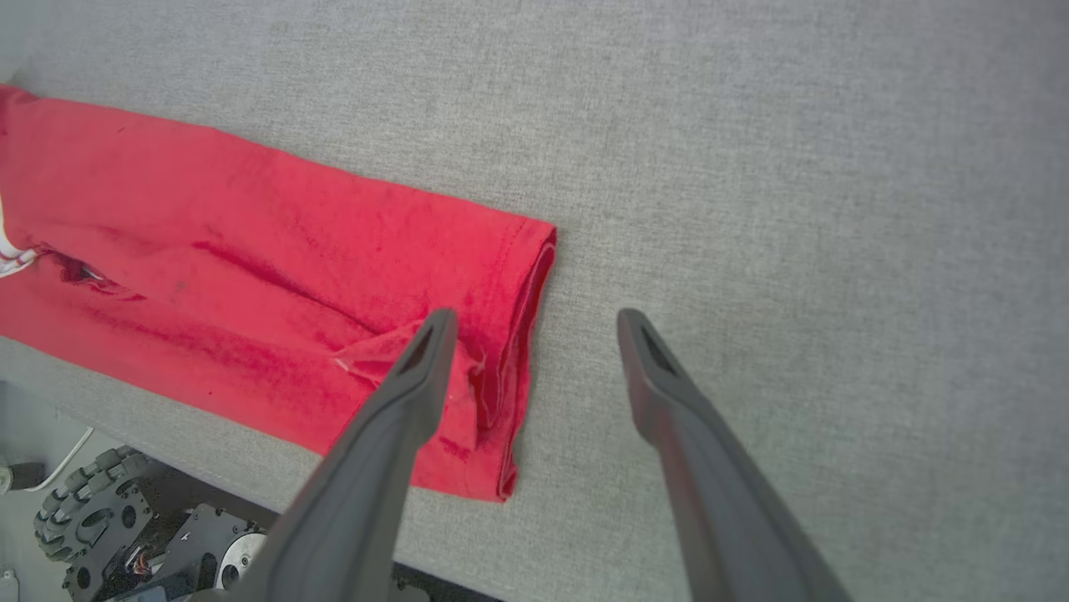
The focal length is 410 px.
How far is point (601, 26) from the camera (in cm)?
17.8
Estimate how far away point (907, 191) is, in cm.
14.7
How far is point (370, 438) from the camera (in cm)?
6.9
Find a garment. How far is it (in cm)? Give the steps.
Pixel: (231, 274)
Edges: (221, 415), (293, 156)
Apparent span = sqrt((293 - 221)^2 + (415 - 156)^2) = 269 px
Physical span ≈ 12.8 cm
Distance from the camera = focal length * physical span / apparent span = 410 * 12.8 / 269 = 19.5 cm
